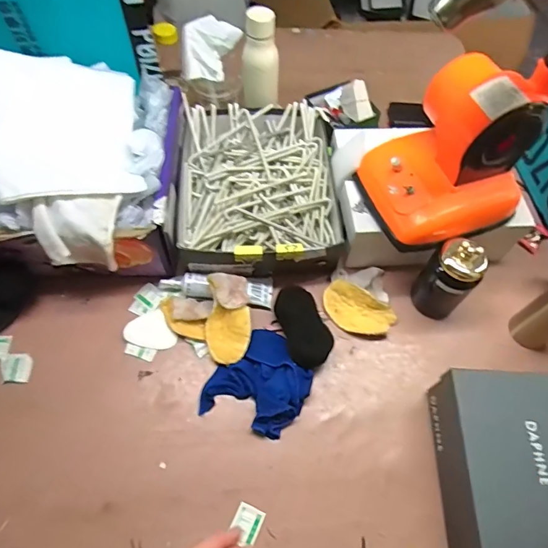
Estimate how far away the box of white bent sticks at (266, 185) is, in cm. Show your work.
Edge pixels: (258, 109), (258, 275)
Physical size ≈ 29.4 cm
Size in pixels = 275 - 109 = 166 px
Focal length ≈ 430 px
Depth = focal length × physical size / size in pixels = 430 × 29.4 / 166 = 76.2 cm
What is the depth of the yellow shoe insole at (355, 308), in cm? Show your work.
Edge pixels: (324, 289), (389, 330)
Physical size ≈ 12.4 cm
Size in pixels = √((389 - 324)² + (330 - 289)²) = 77 px
Depth = focal length × physical size / size in pixels = 430 × 12.4 / 77 = 69.2 cm
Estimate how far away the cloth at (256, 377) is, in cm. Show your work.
Edge pixels: (216, 367), (307, 398)
Physical size ≈ 13.9 cm
Size in pixels = √((307 - 216)² + (398 - 367)²) = 96 px
Depth = focal length × physical size / size in pixels = 430 × 13.9 / 96 = 62.3 cm
